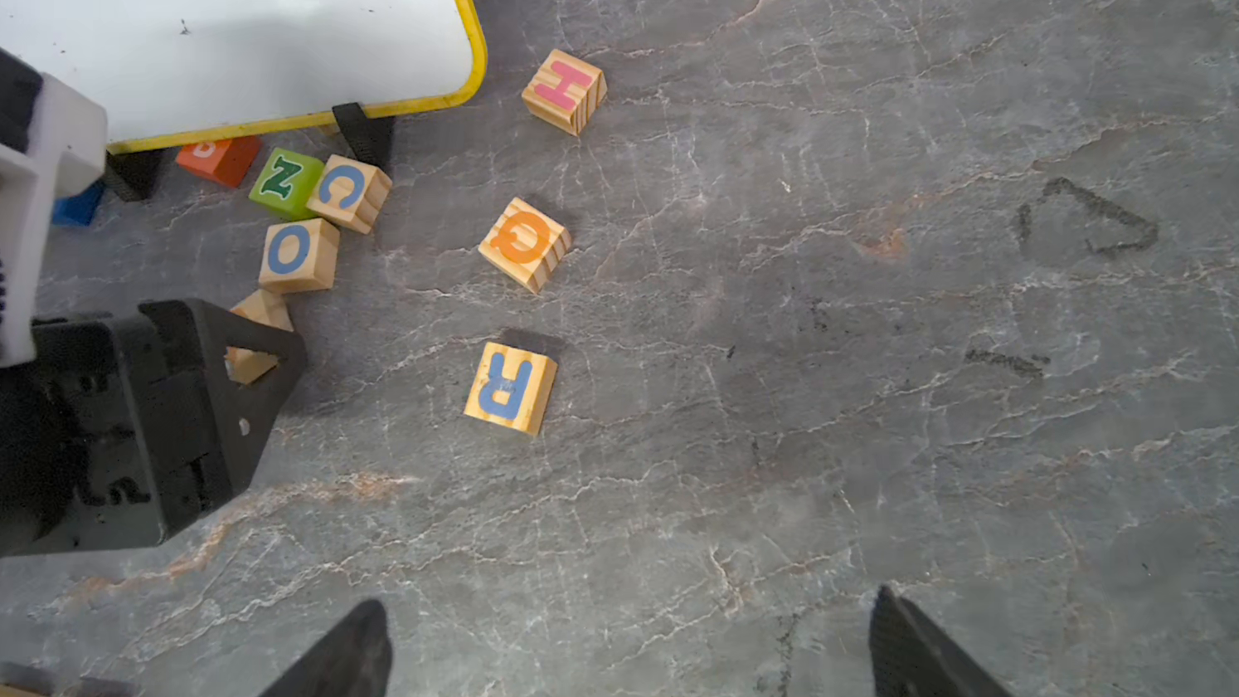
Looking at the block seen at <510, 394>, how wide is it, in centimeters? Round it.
3 centimeters
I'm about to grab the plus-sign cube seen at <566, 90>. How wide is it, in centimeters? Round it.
3 centimeters wide.
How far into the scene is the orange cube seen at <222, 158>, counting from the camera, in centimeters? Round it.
Maybe 29 centimeters.
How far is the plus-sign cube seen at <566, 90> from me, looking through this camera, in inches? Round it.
It's about 11 inches away.
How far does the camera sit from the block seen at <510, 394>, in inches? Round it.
Looks like 9 inches.
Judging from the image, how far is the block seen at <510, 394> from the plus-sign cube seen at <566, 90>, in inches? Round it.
My estimate is 5 inches.
